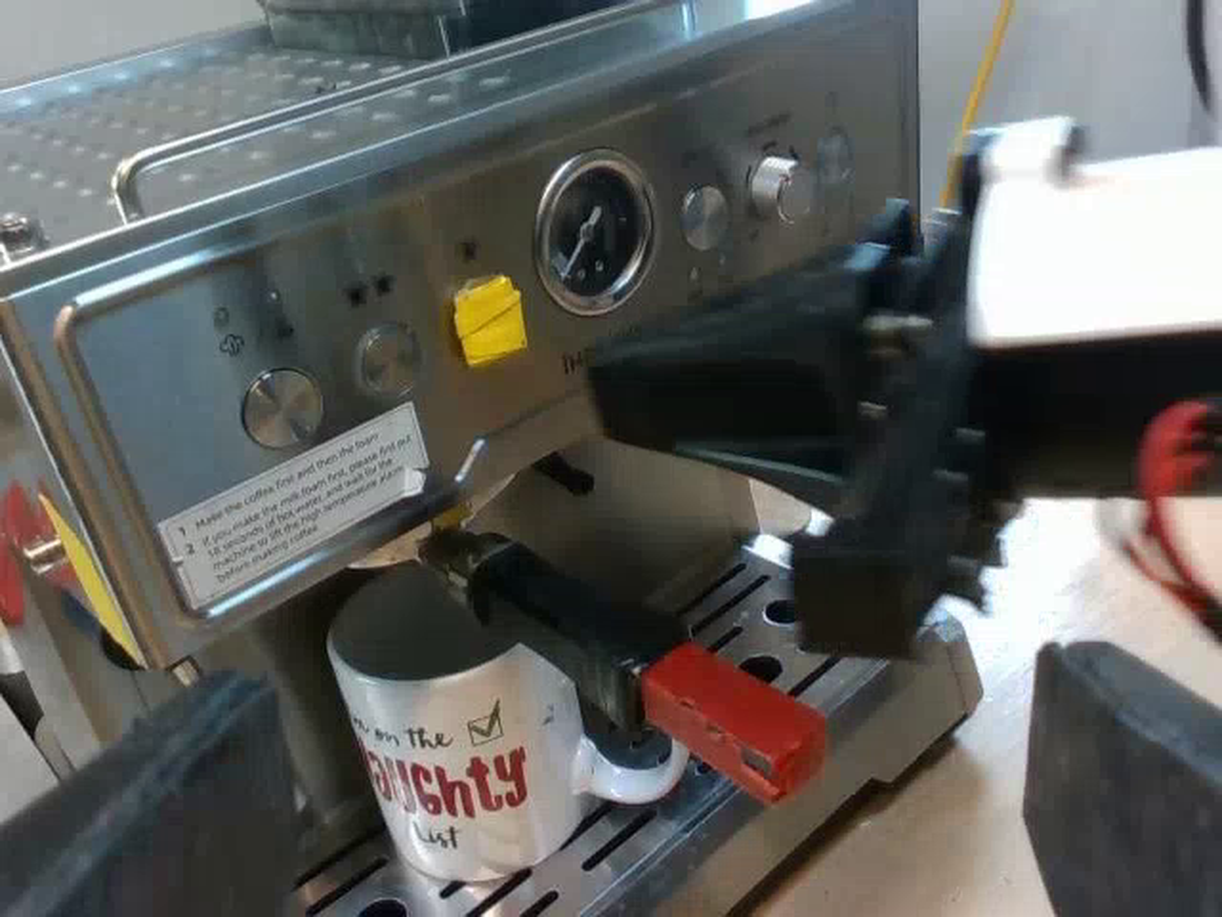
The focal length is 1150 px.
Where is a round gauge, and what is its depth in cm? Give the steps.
Location: (596, 209)
Endpoints: (593, 151), (593, 314)
Size in pixels = 314 - 151 = 163 px
Real size: about 4.6 cm
Depth = focal length * real size / size in pixels = 1150 * 4.6 / 163 = 32.5 cm
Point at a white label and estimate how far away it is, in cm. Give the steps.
Location: (222, 543)
Endpoints: (176, 566), (422, 447)
Size in pixels = sqrt((422 - 176)^2 + (566 - 447)^2) = 273 px
Real size: about 6.9 cm
Depth = focal length * real size / size in pixels = 1150 * 6.9 / 273 = 29.1 cm
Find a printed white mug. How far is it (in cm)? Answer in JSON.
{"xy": [482, 759], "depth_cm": 40.0}
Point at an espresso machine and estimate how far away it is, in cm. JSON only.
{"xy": [316, 285], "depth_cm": 27.6}
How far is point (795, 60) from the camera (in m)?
0.374
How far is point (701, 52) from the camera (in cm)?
34.6
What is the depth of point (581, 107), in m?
0.320
